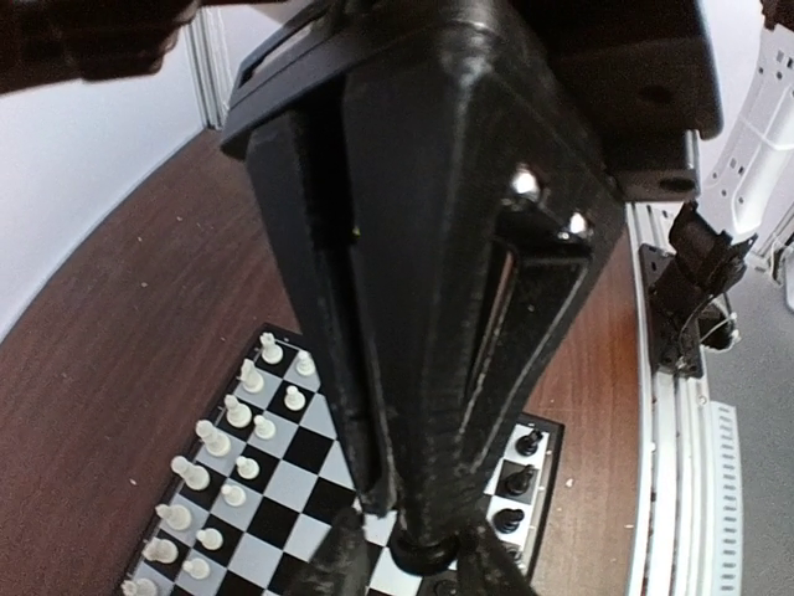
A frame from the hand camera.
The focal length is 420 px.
Are my fingertips within 9.8cm of the toppled black pawn seen at [509, 520]? Answer yes or no.
Answer:
No
